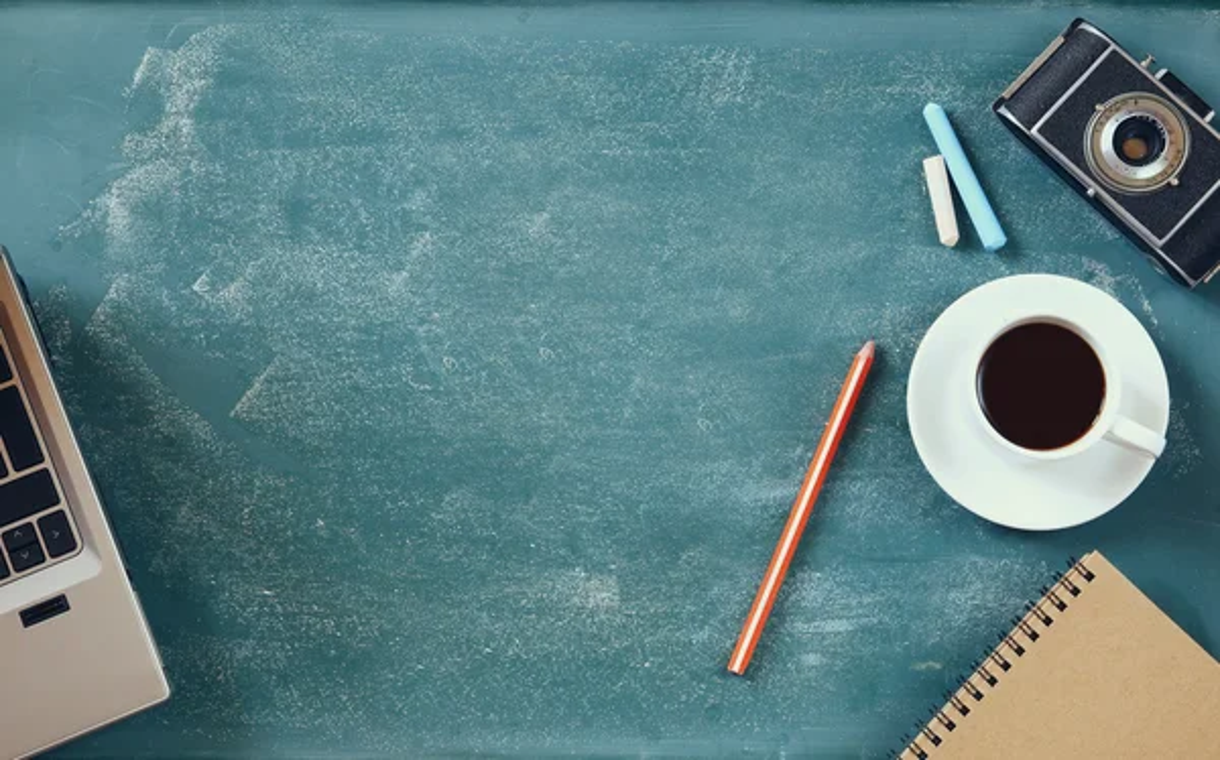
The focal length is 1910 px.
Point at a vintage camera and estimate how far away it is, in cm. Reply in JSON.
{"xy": [1125, 145], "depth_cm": 95.0}
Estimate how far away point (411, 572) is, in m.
0.98
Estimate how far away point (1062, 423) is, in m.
0.93
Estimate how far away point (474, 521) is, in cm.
97.7
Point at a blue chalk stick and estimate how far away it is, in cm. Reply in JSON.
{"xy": [964, 179], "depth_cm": 96.4}
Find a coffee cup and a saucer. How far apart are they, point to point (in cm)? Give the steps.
Coffee cup: pixel (1052, 391), depth ≈ 92.9 cm
Saucer: pixel (991, 460), depth ≈ 94.0 cm
Offset across the image ≈ 4.4 cm
Depth offset = 94.0 - 92.9 = 1.1 cm
Distance = √(offset across the image² + depth offset²) = √(4.4² + 1.1²) = 4.5 cm
